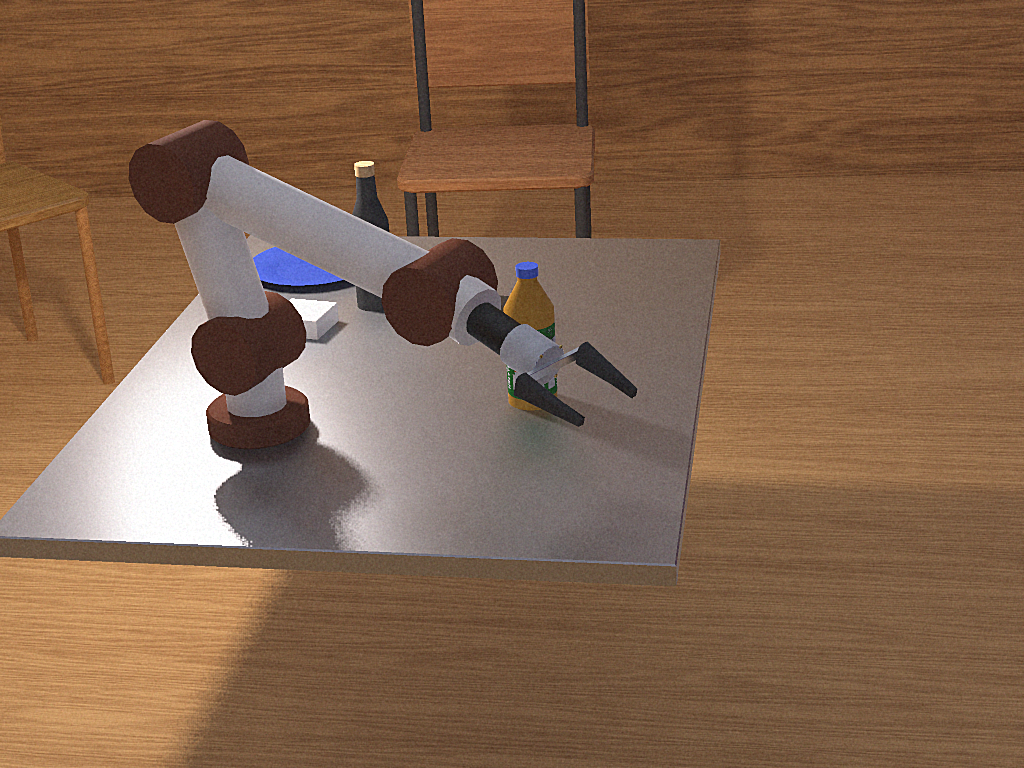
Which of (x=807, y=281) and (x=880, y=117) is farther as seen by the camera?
(x=880, y=117)

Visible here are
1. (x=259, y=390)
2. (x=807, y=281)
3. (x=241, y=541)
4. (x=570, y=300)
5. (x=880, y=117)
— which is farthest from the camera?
(x=880, y=117)

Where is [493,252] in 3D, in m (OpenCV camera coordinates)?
(-0.031, -0.223, 2.829)

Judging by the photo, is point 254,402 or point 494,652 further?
point 494,652

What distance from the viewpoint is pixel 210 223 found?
211.5 centimetres

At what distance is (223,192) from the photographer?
209.0 centimetres

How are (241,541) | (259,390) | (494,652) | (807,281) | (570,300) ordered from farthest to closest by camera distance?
1. (807,281)
2. (494,652)
3. (570,300)
4. (259,390)
5. (241,541)

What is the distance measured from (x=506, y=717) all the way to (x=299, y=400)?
2.306 feet

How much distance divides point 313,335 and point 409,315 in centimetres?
47.3

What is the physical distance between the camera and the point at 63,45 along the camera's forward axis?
499.2cm

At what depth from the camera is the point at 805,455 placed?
3.40 metres

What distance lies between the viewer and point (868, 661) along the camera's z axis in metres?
2.73

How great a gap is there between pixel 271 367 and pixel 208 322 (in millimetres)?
100

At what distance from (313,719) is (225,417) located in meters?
0.67

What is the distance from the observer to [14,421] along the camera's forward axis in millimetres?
3732

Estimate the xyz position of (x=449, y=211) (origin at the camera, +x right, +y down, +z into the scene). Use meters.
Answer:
(-0.184, -0.508, 4.911)

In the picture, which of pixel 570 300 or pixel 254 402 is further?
pixel 570 300

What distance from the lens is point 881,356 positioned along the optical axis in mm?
3829

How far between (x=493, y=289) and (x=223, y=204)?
357 millimetres

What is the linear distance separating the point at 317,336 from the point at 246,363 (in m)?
0.38

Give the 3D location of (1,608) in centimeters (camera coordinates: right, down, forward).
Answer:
(-92.3, 40.6, 301.2)

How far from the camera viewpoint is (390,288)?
207.4 cm

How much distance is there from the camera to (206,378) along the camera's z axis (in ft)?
7.17
